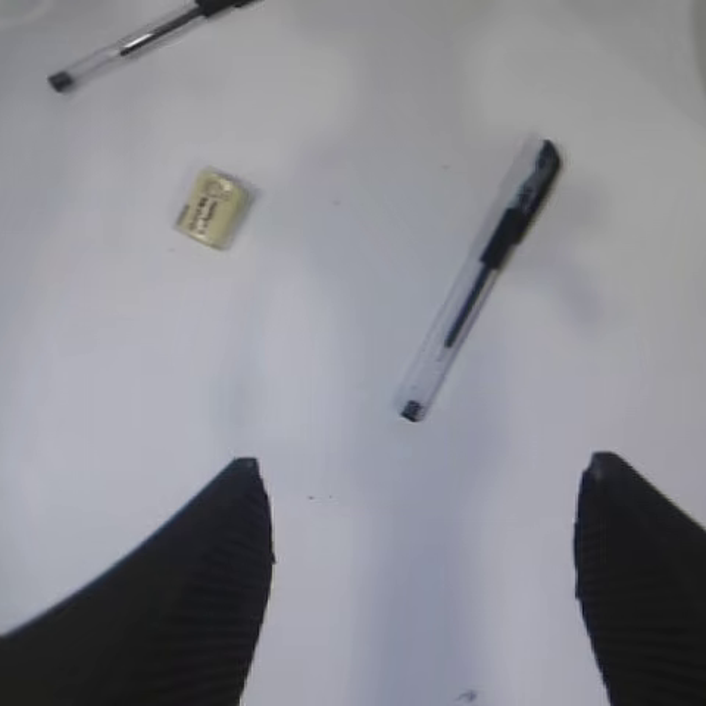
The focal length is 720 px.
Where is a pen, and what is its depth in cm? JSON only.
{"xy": [509, 228], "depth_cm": 34.2}
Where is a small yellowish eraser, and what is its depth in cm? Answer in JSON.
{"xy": [212, 212], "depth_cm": 34.3}
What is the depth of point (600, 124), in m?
0.355
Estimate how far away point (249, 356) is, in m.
0.347
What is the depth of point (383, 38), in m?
0.363
